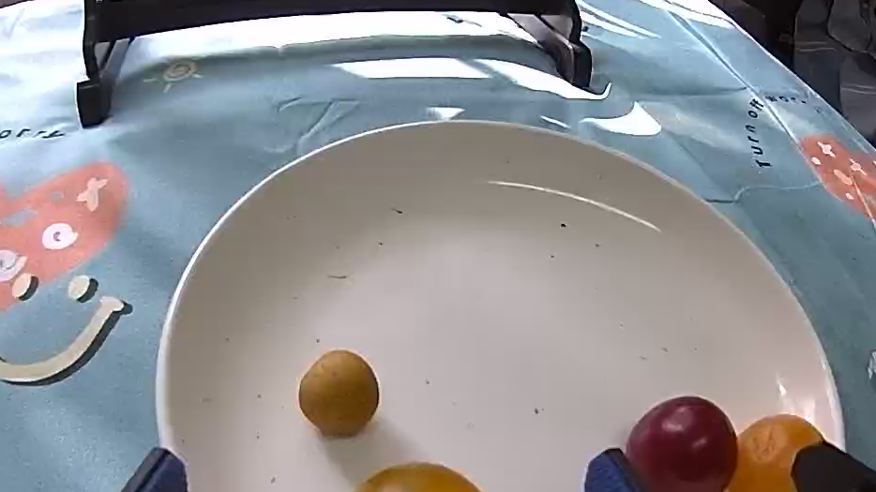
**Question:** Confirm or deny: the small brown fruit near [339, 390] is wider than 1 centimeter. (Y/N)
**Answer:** Y

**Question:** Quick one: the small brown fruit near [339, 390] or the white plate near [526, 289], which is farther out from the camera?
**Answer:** The white plate

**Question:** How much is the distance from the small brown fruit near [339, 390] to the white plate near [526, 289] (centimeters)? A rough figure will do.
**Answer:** 10 centimeters

